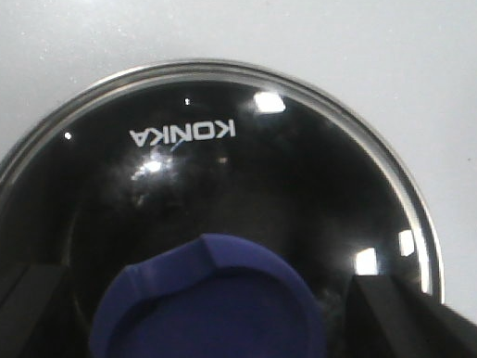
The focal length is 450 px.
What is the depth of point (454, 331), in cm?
8.1
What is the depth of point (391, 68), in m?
0.249
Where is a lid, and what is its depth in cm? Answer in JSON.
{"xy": [200, 180], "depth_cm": 15.4}
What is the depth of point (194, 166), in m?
0.154
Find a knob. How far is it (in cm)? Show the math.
Location: (208, 342)
Opposite edges: (90, 336), (324, 336)
Span in the image = 324 - 90 = 234 px
Actual span ≈ 5.7 cm
Depth = focal length · actual span / span in the image = 450 · 5.7 / 234 = 11.0 cm
